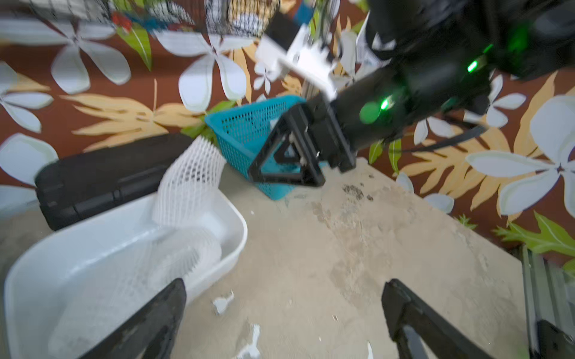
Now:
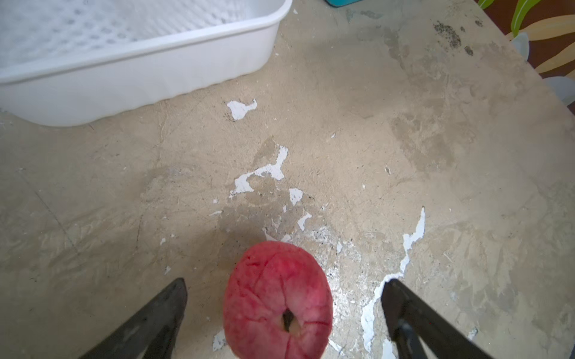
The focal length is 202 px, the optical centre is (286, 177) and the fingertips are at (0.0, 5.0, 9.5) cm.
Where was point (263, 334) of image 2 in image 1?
out of view
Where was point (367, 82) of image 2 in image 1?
[307, 247]
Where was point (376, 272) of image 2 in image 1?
out of view
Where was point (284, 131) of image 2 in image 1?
[255, 310]
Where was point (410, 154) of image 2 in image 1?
[348, 296]
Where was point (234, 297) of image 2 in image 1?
out of view
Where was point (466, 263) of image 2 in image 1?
out of view
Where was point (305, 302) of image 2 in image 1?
out of view
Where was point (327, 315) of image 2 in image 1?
out of view
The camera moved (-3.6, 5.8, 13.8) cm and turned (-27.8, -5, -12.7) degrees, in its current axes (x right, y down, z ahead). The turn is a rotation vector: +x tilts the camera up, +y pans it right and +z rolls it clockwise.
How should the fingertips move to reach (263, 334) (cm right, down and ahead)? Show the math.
Same point in image 1: out of view, so can't triangulate
Estimated depth ≈ 9.7 cm
Right of the camera ≈ -1.1 cm
Down from the camera ≈ 7.1 cm
Offset = (right, down, depth) - fingertips = (-1.1, 7.1, 9.7) - (0.0, 5.0, 9.5) = (-1.1, 2.1, 0.2) cm
Is that point where the fingertips would close? no
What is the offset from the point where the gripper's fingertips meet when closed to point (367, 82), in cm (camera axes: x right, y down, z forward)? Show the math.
Same point in image 1: (307, 247)
Lens distortion: small, but non-square pixels can throw off triangulation
Estimated depth ≈ 25.8 cm
Right of the camera ≈ 10.4 cm
Down from the camera ≈ -11.4 cm
Offset = (right, down, depth) - fingertips = (10.4, -11.4, 25.8) - (0.0, 5.0, 9.5) = (10.4, -16.4, 16.3) cm
Is that point where the fingertips would close? no
